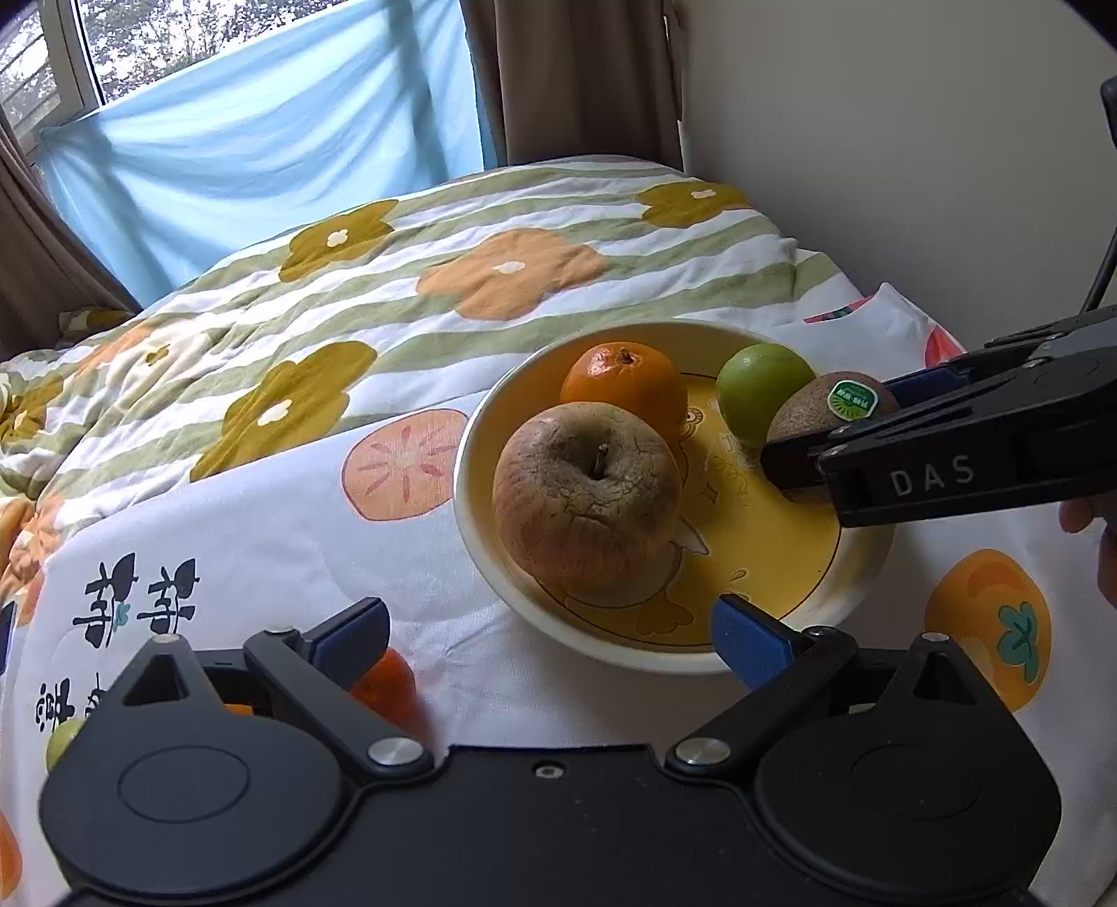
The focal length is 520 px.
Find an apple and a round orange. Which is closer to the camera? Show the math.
Apple: at (587, 486), depth ≈ 17.6 cm
Round orange: at (637, 379), depth ≈ 22.5 cm
Depths: 17.6 < 22.5
Closer to the camera: apple
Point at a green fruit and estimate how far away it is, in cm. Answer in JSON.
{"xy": [762, 376], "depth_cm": 22.0}
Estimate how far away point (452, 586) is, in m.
0.232
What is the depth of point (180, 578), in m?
0.252
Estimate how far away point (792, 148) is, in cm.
80.0
